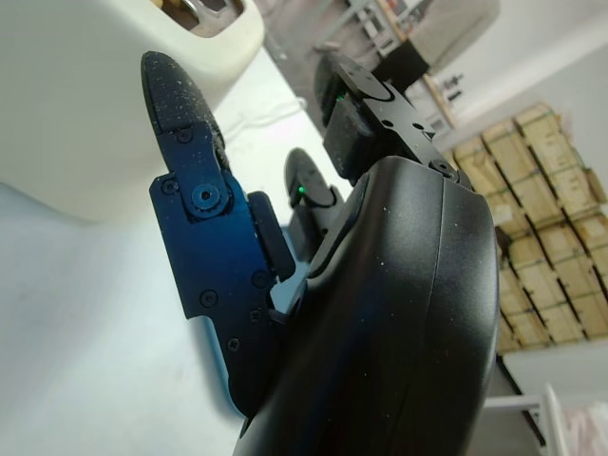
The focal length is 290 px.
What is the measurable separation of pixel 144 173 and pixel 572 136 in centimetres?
312.7

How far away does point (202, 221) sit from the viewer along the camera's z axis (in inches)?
2.71

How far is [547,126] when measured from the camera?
2.205 metres

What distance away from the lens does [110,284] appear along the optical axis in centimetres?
21.0

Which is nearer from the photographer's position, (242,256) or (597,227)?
(242,256)

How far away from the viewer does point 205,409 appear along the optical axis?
0.221m

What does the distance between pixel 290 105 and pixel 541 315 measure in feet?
10.522

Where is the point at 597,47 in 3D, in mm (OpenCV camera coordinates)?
(2259, -1324, 2028)

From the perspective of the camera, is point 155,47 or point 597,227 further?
point 597,227

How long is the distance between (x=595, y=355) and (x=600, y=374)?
213mm

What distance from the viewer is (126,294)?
216mm

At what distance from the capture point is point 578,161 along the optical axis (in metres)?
2.170

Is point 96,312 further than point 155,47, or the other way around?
point 96,312

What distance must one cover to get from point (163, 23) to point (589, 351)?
3845 millimetres

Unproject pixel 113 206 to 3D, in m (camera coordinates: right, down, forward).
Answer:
(-0.129, -0.013, 0.202)

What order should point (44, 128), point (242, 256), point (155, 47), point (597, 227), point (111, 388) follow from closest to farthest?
point (242, 256), point (155, 47), point (44, 128), point (111, 388), point (597, 227)

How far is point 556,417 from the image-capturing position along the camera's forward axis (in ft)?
3.505

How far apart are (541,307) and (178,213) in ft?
11.247

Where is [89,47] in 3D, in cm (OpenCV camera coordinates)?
(-8.2, -7.0, 11.2)

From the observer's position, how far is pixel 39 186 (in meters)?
0.177

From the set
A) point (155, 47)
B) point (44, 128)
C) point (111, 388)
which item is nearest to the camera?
point (155, 47)

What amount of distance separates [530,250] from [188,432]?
10.194 feet

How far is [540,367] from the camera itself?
274.8 centimetres
